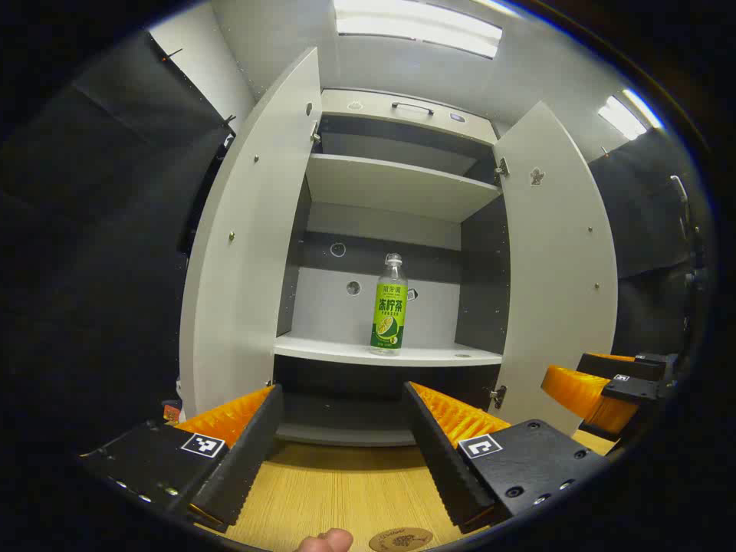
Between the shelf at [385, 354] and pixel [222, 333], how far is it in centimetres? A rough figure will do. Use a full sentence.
The estimated distance from the shelf at [385, 354] to pixel [222, 333] is 32cm.

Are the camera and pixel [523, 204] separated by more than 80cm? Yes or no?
no

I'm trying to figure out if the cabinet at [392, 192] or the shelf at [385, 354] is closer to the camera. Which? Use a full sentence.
Of the cabinet at [392, 192] and the shelf at [385, 354], the shallower in depth is the shelf.

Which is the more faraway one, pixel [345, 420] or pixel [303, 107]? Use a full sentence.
Ranking pixel [345, 420] and pixel [303, 107] by depth, the farther comes out as pixel [345, 420].

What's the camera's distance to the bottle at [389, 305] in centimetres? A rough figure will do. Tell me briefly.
The depth at the bottle at [389, 305] is 43cm.

